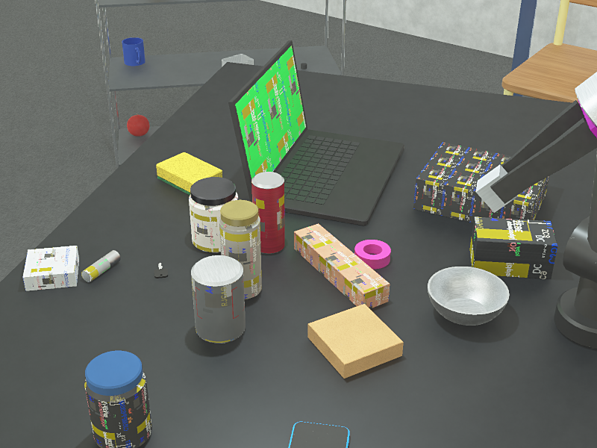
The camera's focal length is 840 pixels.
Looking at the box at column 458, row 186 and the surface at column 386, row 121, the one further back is the surface at column 386, row 121.
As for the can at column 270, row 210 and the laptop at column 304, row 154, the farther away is the laptop.
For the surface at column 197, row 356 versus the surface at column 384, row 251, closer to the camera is the surface at column 197, row 356.
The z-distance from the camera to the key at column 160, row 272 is 4 ft.
